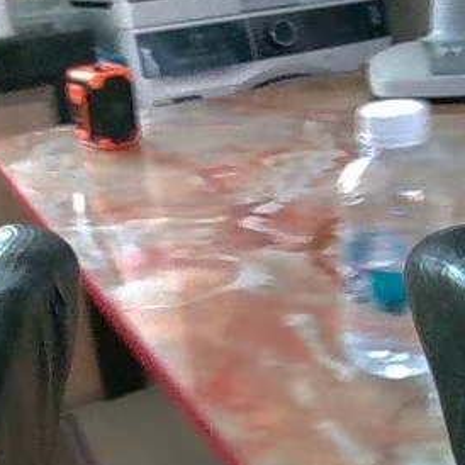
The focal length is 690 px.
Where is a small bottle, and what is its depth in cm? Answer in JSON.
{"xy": [392, 202], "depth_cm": 32.8}
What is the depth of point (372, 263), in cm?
33.6
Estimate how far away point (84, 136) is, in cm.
87.6
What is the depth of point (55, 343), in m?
0.090
